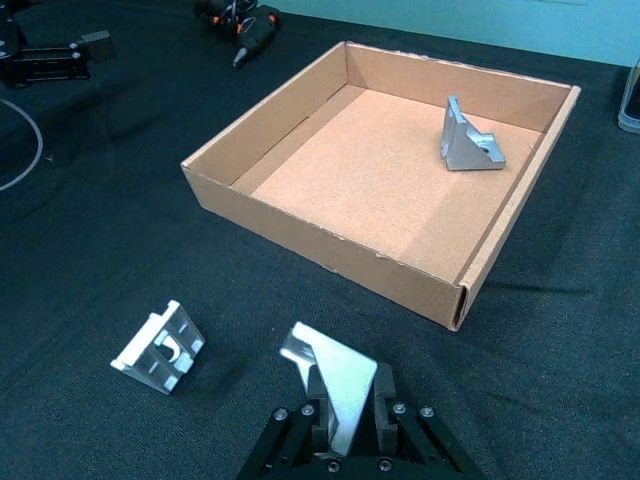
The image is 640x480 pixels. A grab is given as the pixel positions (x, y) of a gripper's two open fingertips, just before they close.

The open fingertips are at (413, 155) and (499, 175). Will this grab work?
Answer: No

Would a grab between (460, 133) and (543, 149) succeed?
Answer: No

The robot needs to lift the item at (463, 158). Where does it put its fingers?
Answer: [[424, 136], [507, 152]]

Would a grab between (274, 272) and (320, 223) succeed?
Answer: Yes

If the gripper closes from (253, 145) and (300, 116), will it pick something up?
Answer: No

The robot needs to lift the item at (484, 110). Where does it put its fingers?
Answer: [[480, 190], [564, 212]]

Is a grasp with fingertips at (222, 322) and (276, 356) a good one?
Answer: No

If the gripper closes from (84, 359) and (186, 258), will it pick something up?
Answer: No

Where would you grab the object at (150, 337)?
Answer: [[117, 424], [227, 304]]

